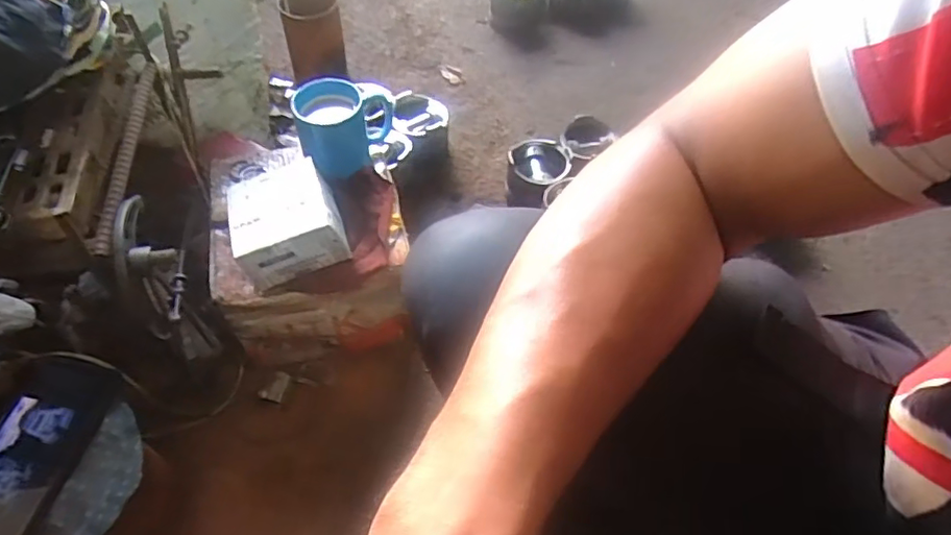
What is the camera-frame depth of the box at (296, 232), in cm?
64.5
